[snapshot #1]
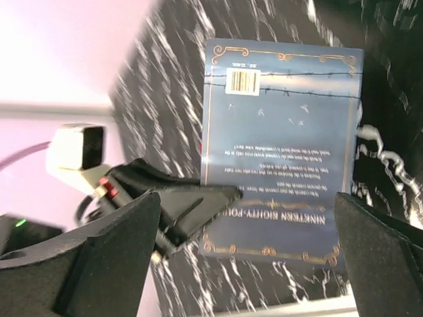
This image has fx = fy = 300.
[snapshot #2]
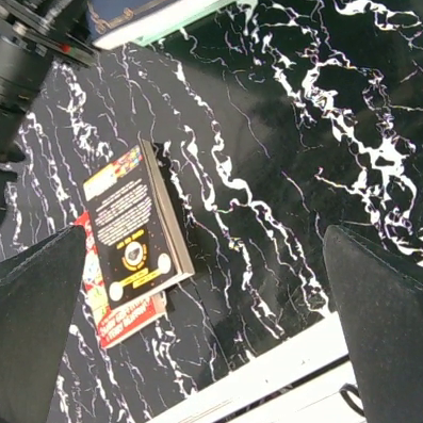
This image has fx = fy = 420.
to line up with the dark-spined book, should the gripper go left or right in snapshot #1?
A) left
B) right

B)

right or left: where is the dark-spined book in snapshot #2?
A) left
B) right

A)

